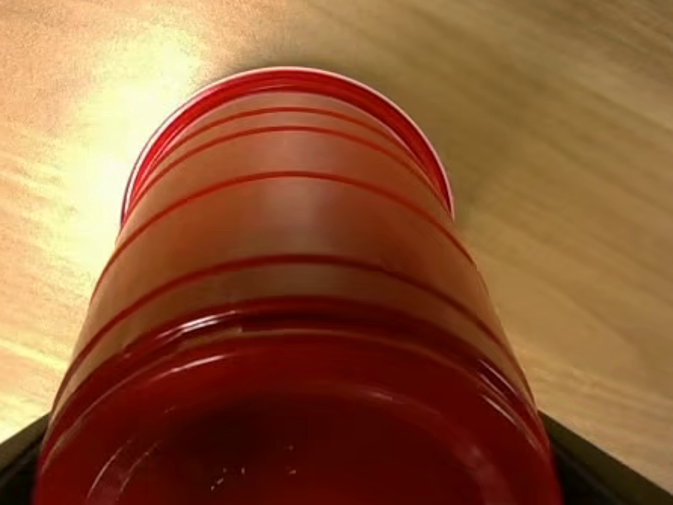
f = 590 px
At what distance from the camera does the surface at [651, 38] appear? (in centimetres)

17.2 centimetres.

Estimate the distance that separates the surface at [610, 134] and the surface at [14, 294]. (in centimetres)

19.8 centimetres.

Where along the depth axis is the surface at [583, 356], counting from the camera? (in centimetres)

21.1 centimetres.

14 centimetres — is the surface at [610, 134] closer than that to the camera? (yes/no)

No.

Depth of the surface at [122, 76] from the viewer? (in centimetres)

16.7 centimetres.

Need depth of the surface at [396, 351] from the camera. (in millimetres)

63 millimetres.

